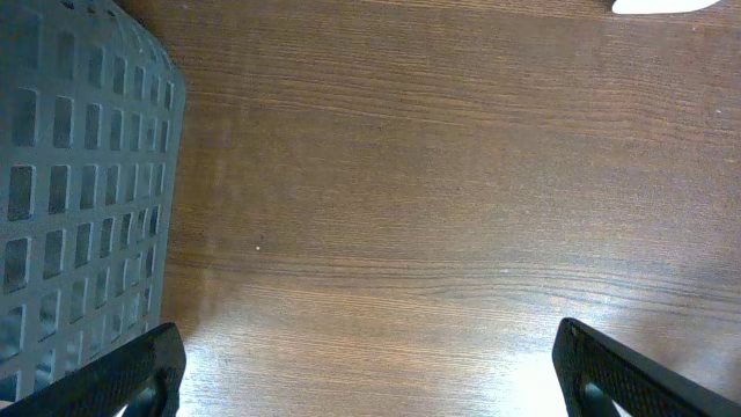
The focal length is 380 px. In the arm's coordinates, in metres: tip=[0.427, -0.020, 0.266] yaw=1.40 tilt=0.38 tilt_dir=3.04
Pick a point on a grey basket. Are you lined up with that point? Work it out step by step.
Grey basket: at (94, 86)
Spot straight below the gripper: (378, 221)
Error right in the image ≈ -0.171 m
Error up in the image ≈ 0.095 m
Image right, in the arm's axes = (cos(yaw), sin(yaw)) = (cos(1.40), sin(1.40)) = (0.170, 0.985)
Image up, in the arm's axes = (-sin(yaw), cos(yaw)) = (-0.985, 0.170)
Move = error right · image right + error up · image up = -0.171 · (0.170, 0.985) + 0.095 · (-0.985, 0.170) = (-0.123, -0.152) m
New position = tip + move = (0.427, -0.020) + (-0.123, -0.152) = (0.304, -0.172) m
Length of the move = √((-0.123)² + (-0.152)²) = 0.196 m
Lined up (within 0.02 m)? 0.196 ≥ 0.02, so no
